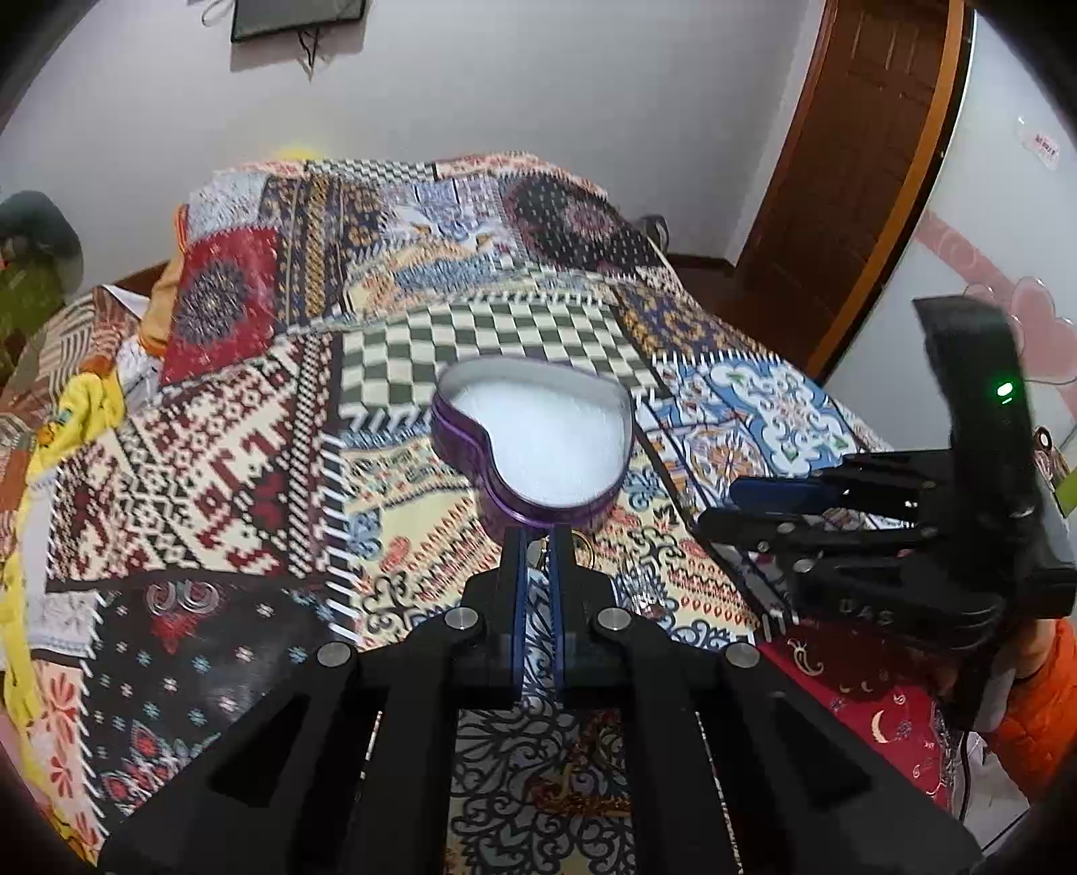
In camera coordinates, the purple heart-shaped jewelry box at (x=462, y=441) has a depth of 18.0 centimetres.
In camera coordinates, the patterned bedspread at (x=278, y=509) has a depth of 17.0 centimetres.
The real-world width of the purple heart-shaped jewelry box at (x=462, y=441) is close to 9.2 centimetres.
